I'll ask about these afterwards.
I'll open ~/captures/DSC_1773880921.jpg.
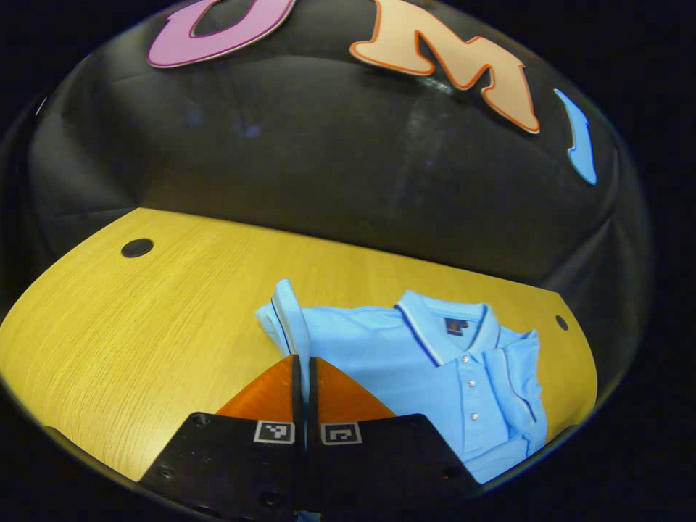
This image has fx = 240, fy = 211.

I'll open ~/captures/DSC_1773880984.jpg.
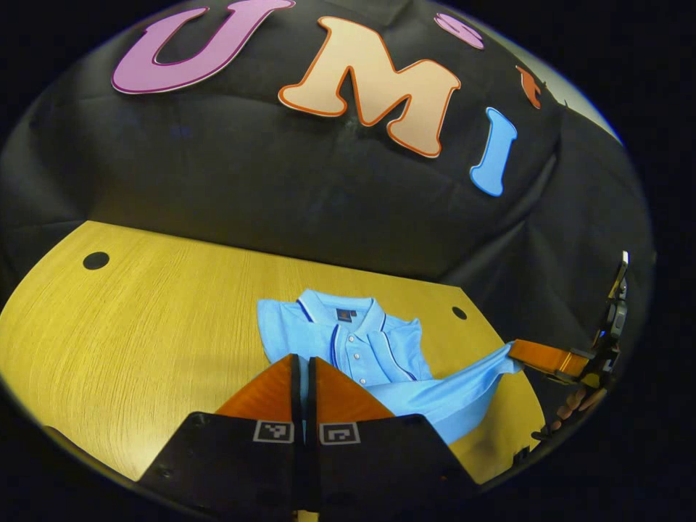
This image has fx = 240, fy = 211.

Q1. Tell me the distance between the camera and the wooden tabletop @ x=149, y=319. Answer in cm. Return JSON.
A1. {"value_cm": 20.9}

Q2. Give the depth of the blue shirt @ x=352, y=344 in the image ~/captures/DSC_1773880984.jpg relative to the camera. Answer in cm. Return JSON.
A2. {"value_cm": 32.7}

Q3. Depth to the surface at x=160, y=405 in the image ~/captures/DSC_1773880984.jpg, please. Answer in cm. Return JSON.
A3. {"value_cm": 13.1}

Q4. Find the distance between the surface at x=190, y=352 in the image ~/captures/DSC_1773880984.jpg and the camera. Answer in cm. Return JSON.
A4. {"value_cm": 20.7}

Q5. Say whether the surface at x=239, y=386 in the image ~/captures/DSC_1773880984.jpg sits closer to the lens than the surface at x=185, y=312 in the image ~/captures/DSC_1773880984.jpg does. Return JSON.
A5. {"value": true}

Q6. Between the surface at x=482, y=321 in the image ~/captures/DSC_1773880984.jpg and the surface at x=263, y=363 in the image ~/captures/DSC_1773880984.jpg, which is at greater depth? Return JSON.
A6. {"value": "surface at x=482, y=321 in the image ~/captures/DSC_1773880984.jpg"}

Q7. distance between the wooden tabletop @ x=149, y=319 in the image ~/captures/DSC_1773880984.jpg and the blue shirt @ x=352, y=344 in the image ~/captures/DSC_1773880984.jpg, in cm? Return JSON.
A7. {"value_cm": 29.4}

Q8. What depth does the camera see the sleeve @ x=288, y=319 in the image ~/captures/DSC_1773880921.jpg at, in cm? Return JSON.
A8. {"value_cm": 14.7}

